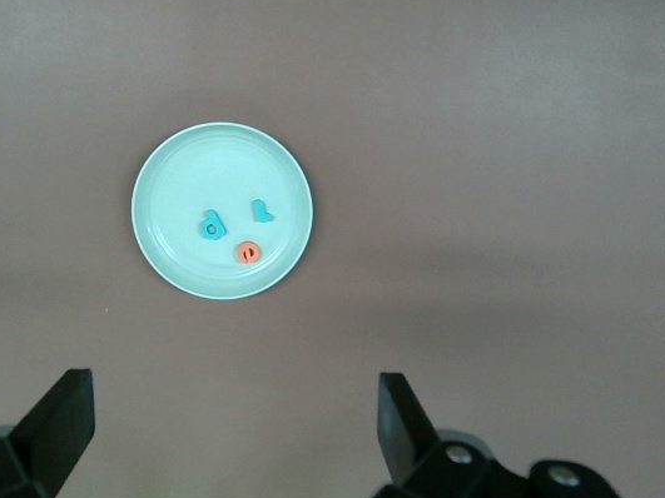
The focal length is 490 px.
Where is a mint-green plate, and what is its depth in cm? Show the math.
Pixel: (217, 167)
Edge pixels: (132, 210), (312, 210)
Apparent span = 312 - 132 = 180 px
Physical span ≈ 19.9 cm
Depth = focal length * physical span / apparent span = 490 * 19.9 / 180 = 54.2 cm
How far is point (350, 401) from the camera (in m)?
0.603
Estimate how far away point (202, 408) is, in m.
0.602
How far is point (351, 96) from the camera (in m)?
0.537
